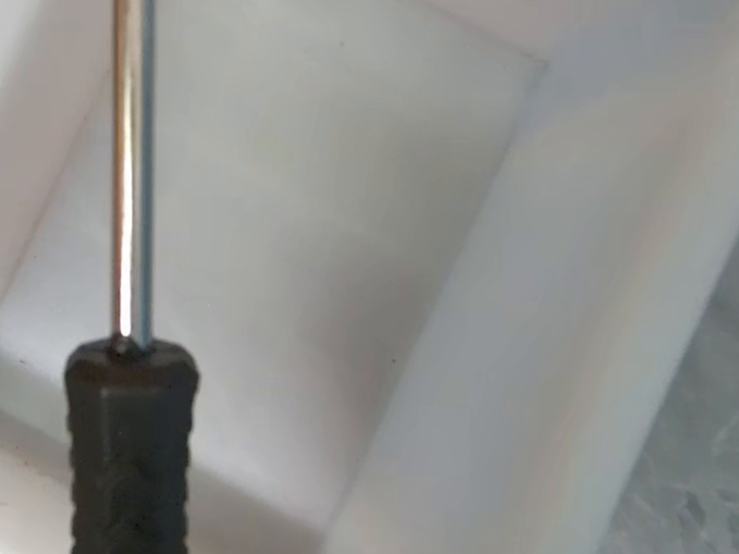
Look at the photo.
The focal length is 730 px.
Question: Report the depth value at the spot at (145, 459). (Unit: millimeters) Leave out the unit.
Answer: 85

Question: The spot at (372, 365) — depth? (Unit: millimeters) Leave out the unit.
Answer: 199

Question: What's the distance from my viewpoint to the spot at (653, 217)? (Unit: millimeters) Leave out the unit.
Answer: 138

Question: Looking at this photo, what's the depth of the spot at (389, 151)? (Unit: millimeters) Leave out the unit.
Answer: 201

Question: Looking at this photo, what's the depth of the spot at (413, 7)? (Unit: millimeters) Leave out the unit.
Answer: 204

Question: Give the depth of the spot at (727, 425) relative to the camera. (Unit: millimeters) Leave out the unit.
Answer: 221

Question: I'd like the distance from the camera to the spot at (315, 58). (Unit: millimeters) Leave out the unit.
Answer: 196

